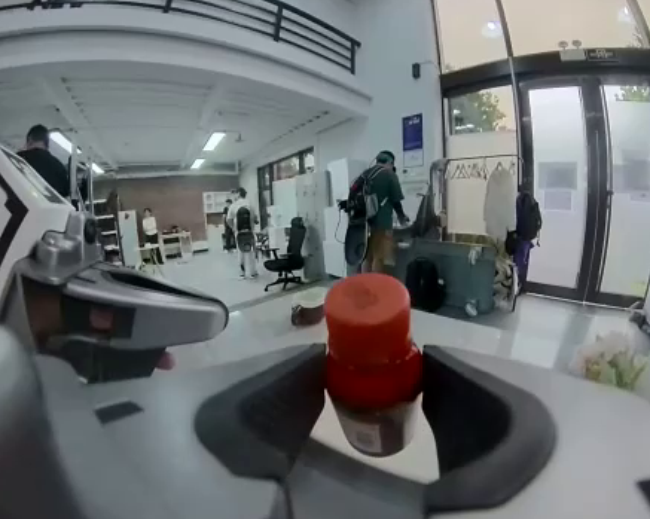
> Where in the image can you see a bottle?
(372,362)
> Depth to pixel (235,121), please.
11.5 ft.
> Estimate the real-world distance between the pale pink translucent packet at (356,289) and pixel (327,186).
The camera can't see the pale pink translucent packet from here.
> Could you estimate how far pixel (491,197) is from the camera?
6.2 ft.
